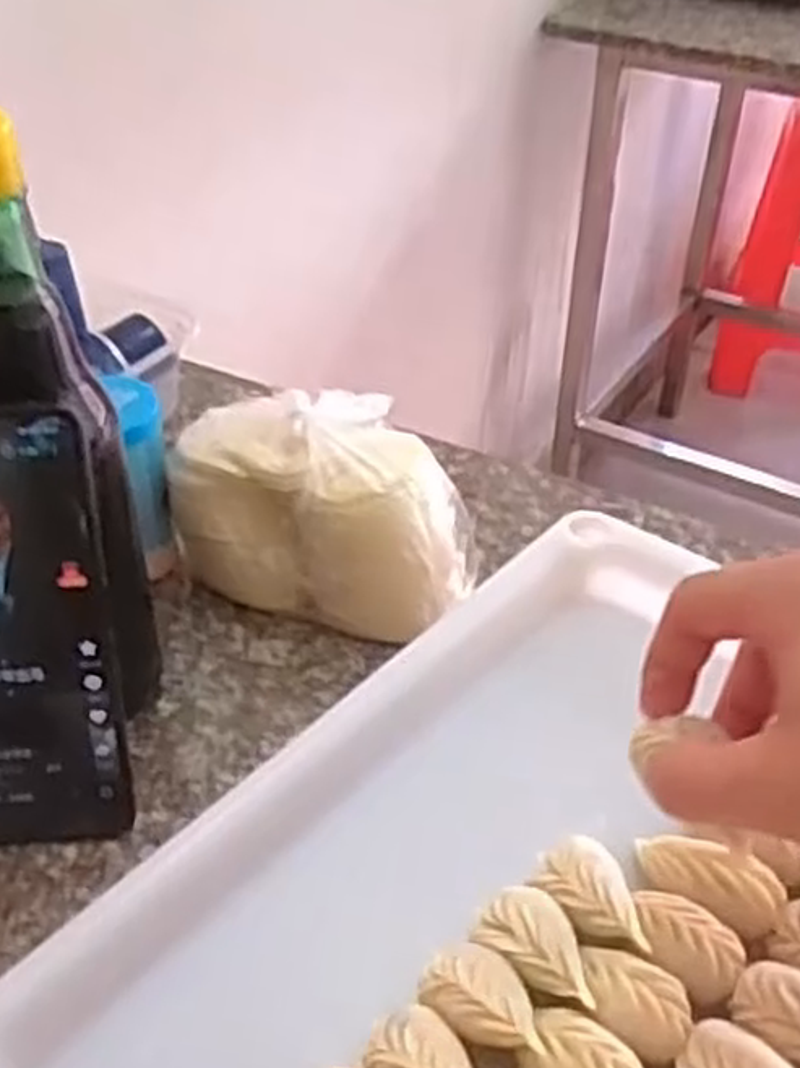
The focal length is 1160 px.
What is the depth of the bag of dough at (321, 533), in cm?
53.9
